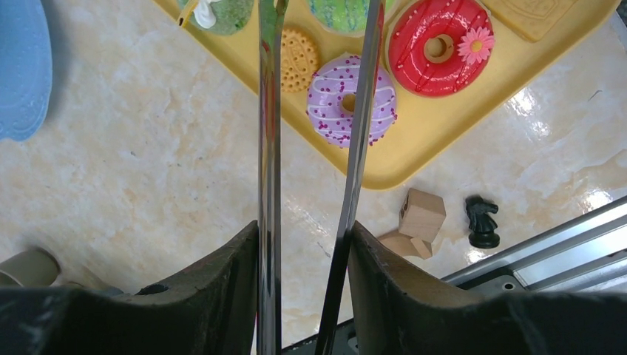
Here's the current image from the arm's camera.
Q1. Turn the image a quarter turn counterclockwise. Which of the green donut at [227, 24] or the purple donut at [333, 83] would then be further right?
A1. The purple donut

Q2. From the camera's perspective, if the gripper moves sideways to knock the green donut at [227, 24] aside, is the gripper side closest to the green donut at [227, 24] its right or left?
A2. Left

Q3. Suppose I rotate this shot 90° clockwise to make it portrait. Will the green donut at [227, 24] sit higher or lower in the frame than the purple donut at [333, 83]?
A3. Higher

